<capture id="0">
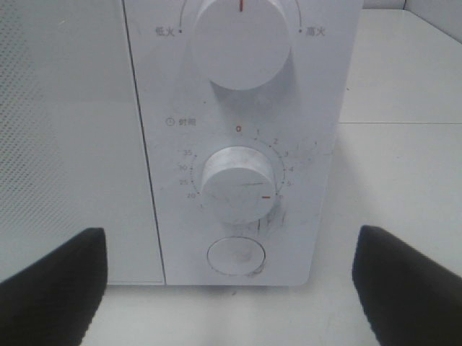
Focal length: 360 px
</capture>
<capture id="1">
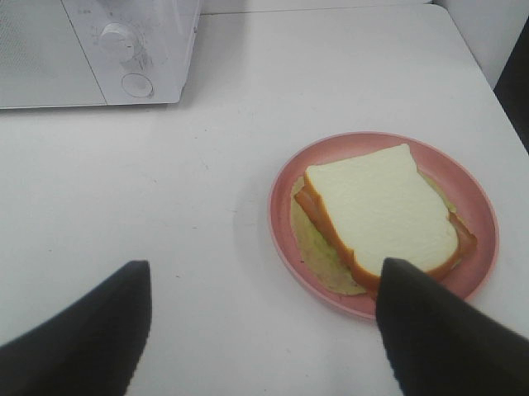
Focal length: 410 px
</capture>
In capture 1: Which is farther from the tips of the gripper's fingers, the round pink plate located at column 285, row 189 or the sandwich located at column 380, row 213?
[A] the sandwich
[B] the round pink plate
B
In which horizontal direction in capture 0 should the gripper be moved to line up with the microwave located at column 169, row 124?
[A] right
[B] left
B
